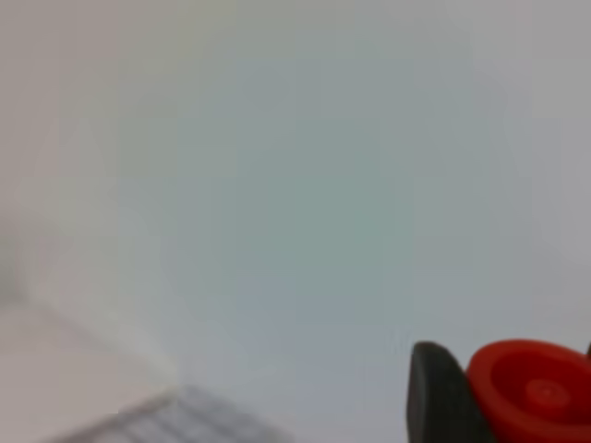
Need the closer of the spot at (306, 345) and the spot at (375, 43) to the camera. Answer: the spot at (375, 43)
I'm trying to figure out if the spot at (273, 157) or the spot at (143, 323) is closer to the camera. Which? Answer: the spot at (273, 157)
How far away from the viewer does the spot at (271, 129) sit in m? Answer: 0.585 m
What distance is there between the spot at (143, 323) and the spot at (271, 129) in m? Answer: 0.410 m
